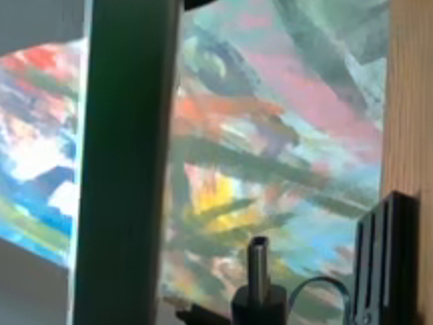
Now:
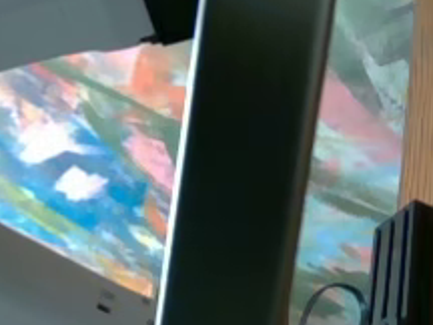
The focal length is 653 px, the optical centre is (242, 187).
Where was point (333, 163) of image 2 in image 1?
[323, 165]
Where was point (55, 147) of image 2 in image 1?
[46, 162]
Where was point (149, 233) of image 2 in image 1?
hidden
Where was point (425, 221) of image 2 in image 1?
[405, 211]
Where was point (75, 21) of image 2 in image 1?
[26, 15]
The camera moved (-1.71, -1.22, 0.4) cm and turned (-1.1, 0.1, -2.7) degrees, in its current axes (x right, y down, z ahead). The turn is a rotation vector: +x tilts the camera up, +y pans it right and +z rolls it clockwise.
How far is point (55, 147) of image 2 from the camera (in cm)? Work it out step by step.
Match in image 1: (46, 162)
Lens distortion: small
With the camera's turn undone = (46, 162) rotated by (1.1, -0.1, 2.7) degrees = (46, 140)
Disparity in x = 46 − 55 = -9 px, too small to triangulate
Estimated depth ≈ 126.8 cm
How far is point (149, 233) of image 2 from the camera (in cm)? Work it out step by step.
Match in image 1: hidden, so can't triangulate
Estimated depth ≈ 145.1 cm
